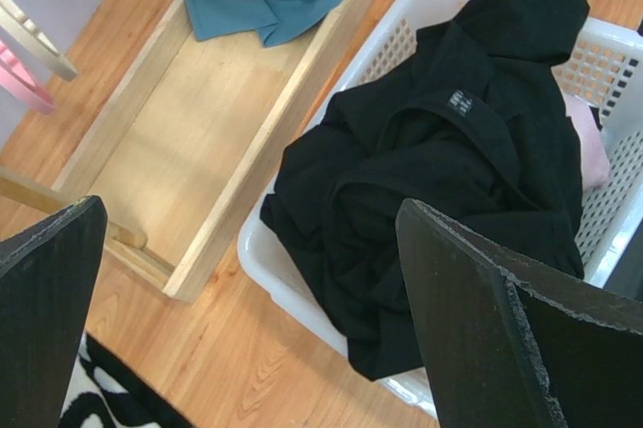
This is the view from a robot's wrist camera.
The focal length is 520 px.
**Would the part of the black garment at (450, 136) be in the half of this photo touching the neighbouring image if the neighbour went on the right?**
yes

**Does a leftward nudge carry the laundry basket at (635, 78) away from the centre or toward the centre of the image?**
toward the centre

